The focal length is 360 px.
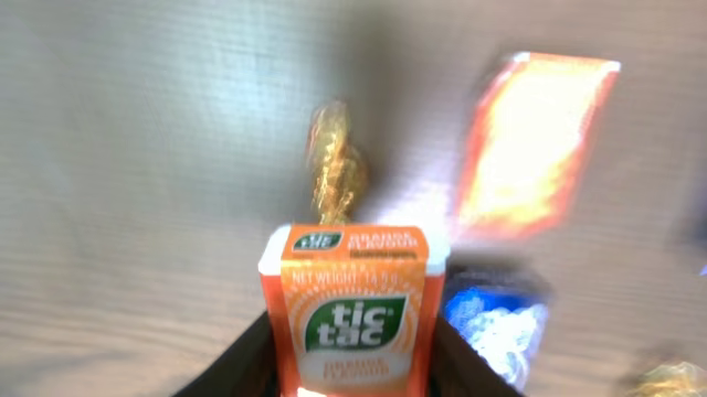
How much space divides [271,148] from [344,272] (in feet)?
0.290

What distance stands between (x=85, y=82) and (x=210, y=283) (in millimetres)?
94

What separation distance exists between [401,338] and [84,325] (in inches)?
6.63

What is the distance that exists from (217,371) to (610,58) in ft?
0.537

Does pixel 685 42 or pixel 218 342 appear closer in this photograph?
pixel 685 42

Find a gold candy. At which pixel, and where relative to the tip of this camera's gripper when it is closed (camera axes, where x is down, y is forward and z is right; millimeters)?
[335, 171], offset (-46, 37, -4)

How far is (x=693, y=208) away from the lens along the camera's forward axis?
15.5 centimetres

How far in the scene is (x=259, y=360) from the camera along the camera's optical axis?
74mm

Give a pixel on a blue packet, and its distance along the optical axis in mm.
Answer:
(498,324), 163 mm

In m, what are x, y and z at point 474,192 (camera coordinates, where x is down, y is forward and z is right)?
(-0.003, 0.149, 0.054)

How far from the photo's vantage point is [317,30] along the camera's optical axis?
0.418 ft

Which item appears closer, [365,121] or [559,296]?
[365,121]

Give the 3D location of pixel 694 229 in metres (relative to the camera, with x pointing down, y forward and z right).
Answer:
(0.014, 0.158, 0.155)

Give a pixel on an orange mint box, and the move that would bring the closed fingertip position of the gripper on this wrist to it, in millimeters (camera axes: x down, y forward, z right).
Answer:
(354,309), offset (-15, -29, 1)

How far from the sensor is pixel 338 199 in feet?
0.449

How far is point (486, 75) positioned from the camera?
0.134 metres

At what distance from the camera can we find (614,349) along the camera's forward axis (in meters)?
0.179

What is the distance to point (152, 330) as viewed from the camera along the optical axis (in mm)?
169

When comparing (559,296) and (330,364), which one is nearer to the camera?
(330,364)

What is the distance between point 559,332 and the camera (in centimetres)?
17.5
